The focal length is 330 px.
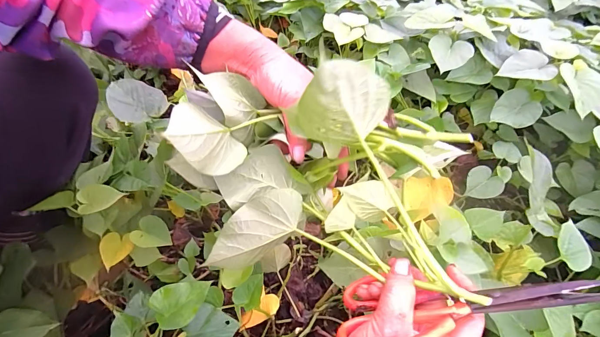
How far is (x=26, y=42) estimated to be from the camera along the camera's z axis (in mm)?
272

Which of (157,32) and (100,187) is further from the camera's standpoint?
(100,187)

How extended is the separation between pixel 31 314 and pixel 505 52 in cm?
81.3

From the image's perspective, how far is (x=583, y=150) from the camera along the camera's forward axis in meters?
0.588

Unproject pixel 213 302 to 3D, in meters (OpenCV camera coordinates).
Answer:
(-0.107, 0.164, 0.401)

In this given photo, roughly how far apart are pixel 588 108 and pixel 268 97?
0.525m

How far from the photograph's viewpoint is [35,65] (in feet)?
1.058

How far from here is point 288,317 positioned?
56.5 cm

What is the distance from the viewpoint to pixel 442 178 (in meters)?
0.583

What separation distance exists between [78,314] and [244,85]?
491 millimetres

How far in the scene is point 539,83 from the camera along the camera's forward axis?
55.8 cm

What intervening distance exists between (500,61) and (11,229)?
846 millimetres

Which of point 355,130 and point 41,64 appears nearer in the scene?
point 355,130

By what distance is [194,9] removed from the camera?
29.1 centimetres

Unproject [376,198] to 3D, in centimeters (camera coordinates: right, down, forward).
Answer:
(7.0, 2.7, 29.5)

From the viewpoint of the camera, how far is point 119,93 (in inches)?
22.26

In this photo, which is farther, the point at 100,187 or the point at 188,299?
the point at 100,187

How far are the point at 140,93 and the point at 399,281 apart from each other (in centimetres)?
53.1

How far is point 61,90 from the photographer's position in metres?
0.344

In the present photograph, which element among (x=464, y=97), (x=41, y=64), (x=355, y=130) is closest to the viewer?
(x=355, y=130)

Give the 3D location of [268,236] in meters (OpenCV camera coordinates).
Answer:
(-0.031, 0.066, 0.313)

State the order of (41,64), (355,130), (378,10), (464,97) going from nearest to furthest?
1. (355,130)
2. (41,64)
3. (464,97)
4. (378,10)

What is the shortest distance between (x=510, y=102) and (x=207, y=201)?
21.61 inches
